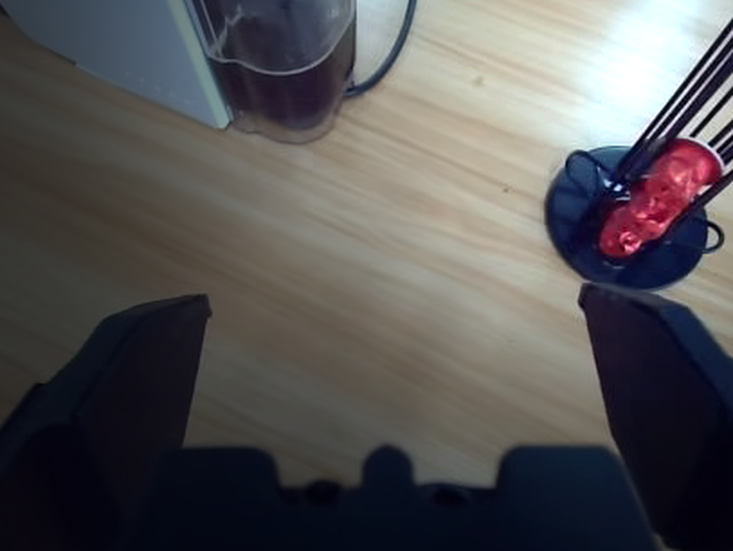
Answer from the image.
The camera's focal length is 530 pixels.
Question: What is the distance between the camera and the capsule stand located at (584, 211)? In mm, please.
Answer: 367mm

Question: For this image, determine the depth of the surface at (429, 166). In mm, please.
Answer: 391mm

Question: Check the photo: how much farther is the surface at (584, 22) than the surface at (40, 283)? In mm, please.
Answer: 86mm

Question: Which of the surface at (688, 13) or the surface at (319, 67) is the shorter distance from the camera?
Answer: the surface at (319, 67)

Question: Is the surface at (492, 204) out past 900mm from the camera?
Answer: no

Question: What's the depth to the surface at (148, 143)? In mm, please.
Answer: 394mm

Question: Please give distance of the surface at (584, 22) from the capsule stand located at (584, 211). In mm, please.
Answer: 177mm

